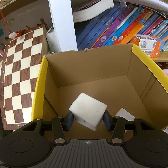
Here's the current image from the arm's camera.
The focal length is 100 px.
**Question:** How much distance lies between the white foam-like cube near (88, 111) and point (73, 46), point to point? Tell me briefly.
**Answer:** Roughly 15.1 centimeters.

**Question:** Along the camera's optical axis, how much farther is point (34, 63) than point (58, 125)? Tell me briefly.
**Answer:** Point (34, 63) is farther by 12.2 centimeters.

**Question:** How much distance separates the camera from the white foam-like cube near (88, 111)? Answer in a sentence.
**Answer:** The camera is 13.2 centimeters from the white foam-like cube near (88, 111).

**Question:** Please report the distance between the lens and the open yellow cardboard box near (157, 72). Answer in a sentence.
**Answer:** The camera is 15.7 centimeters from the open yellow cardboard box near (157, 72).

**Question:** How far is point (6, 69) from me, looking through this camera? Tell me briefly.
**Answer:** I'd estimate 20.2 centimeters.

